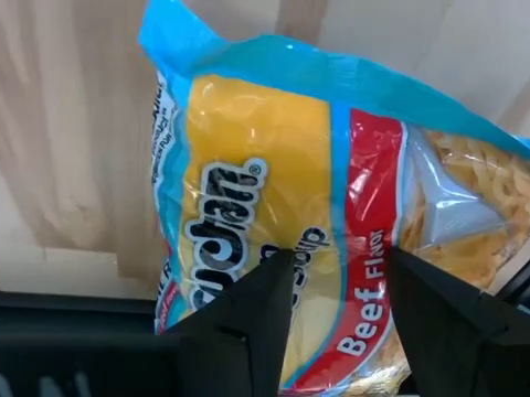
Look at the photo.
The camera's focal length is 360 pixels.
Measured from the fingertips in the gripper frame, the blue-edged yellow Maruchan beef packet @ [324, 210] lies 0.2 inches to the left, 0.9 inches up and 0.5 inches back.
